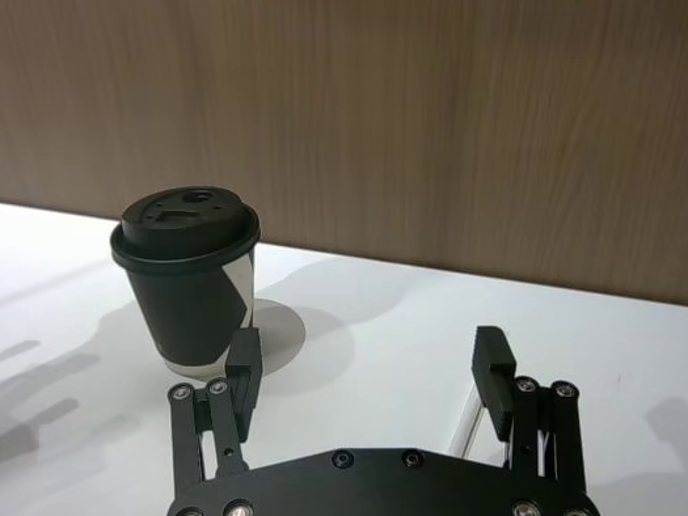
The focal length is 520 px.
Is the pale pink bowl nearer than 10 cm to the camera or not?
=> can't see any pale pink bowl
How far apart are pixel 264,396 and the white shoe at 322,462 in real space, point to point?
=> not in frame
Estimate the camera's range to pixel 435,181.
=> 41.1 cm
The cup is how far from the camera?
=> 28.5 cm
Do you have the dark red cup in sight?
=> no
